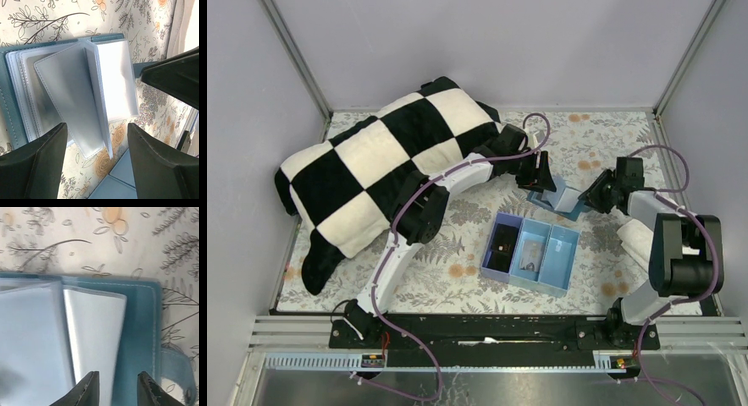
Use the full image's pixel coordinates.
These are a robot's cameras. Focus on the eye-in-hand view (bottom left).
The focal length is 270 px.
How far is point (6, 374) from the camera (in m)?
0.186
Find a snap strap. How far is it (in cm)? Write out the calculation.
Location: (179, 375)
Edges: (167, 379), (193, 373)
Span in the image = √((193 − 167)² + (379 − 373)²) = 27 px
True span ≈ 1.8 cm
Distance = focal length × true span / span in the image = 270 × 1.8 / 27 = 18.0 cm
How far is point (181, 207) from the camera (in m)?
0.135
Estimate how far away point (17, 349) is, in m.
0.179
